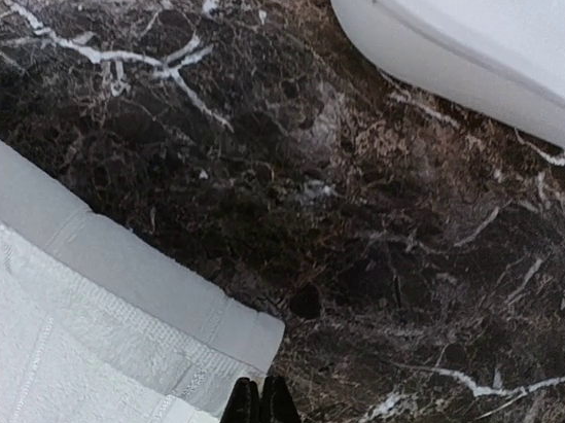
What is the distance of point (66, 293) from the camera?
134 millimetres

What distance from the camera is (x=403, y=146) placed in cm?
18.1

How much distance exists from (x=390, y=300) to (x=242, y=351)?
82mm

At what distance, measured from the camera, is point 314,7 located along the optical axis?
0.181 metres

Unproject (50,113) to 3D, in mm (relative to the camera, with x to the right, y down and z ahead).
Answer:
(-123, -53, 155)

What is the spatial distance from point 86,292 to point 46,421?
9.0 centimetres

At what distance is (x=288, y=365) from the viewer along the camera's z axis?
0.537ft

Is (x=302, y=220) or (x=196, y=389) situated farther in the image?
(x=302, y=220)

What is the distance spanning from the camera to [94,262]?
0.444ft

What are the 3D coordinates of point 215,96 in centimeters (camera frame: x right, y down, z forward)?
(-3.3, -5.8, 16.9)

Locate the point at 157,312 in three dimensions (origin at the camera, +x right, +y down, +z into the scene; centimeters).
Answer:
(-5.2, 4.2, 13.7)

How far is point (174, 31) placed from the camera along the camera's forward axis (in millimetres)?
168

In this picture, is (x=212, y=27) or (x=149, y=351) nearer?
(x=149, y=351)

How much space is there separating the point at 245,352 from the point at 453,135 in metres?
0.161

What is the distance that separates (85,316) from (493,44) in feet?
0.650

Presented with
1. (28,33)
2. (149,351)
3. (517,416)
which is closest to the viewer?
(149,351)

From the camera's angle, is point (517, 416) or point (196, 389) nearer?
point (196, 389)

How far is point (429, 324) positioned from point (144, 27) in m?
0.227

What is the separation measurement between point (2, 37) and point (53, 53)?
48 millimetres

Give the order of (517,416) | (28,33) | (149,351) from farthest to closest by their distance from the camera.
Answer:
(517,416), (28,33), (149,351)

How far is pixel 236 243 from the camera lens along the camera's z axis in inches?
6.49

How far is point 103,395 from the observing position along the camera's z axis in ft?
0.454

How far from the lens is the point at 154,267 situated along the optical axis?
0.143 meters
